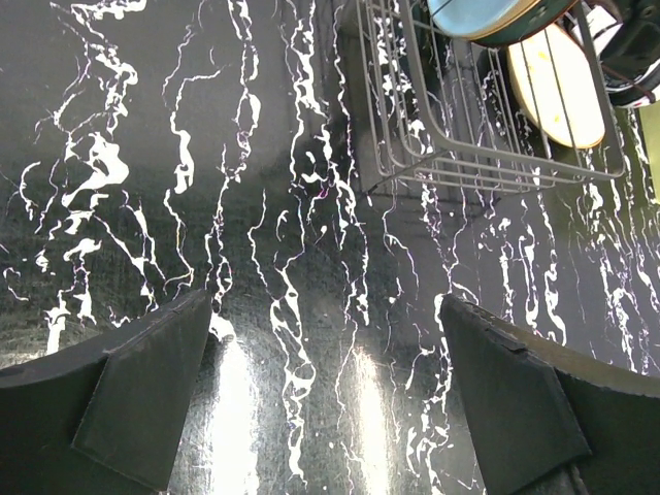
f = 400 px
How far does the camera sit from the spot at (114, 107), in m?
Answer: Maybe 0.298 m.
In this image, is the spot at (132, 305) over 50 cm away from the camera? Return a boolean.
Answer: false
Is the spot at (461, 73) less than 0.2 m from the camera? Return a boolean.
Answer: false
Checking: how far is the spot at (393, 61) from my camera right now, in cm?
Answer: I'd estimate 44.6 cm.
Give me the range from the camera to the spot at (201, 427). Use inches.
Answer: It's 10.8 in away.
